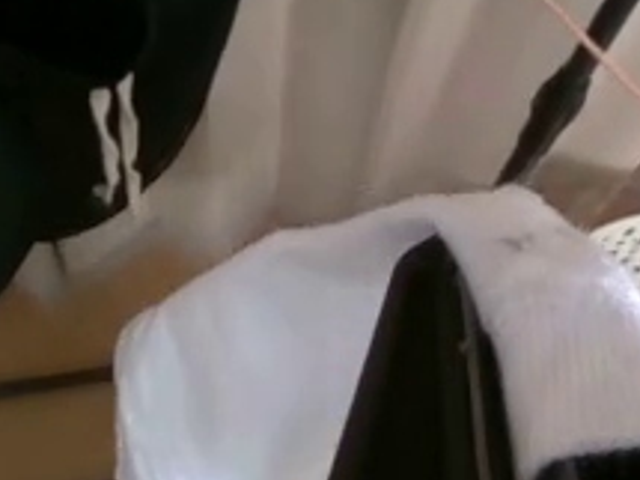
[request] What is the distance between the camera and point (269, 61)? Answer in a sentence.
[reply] From where the picture was taken, point (269, 61) is about 112.5 cm away.
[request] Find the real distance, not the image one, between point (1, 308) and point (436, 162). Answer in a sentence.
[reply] The distance of point (1, 308) from point (436, 162) is about 66.8 cm.
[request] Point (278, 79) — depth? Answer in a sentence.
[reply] The camera sees point (278, 79) at a depth of 118.8 cm.
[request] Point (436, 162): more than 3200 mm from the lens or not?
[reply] No
